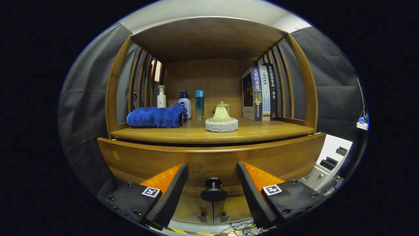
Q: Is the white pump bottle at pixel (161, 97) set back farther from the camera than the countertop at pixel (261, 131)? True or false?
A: true
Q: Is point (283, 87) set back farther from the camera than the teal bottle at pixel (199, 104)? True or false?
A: false
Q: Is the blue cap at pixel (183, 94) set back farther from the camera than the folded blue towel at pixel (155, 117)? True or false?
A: true
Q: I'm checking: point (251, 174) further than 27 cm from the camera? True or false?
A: false
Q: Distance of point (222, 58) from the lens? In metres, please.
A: 0.518 m
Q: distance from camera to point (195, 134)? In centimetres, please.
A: 21.7 cm
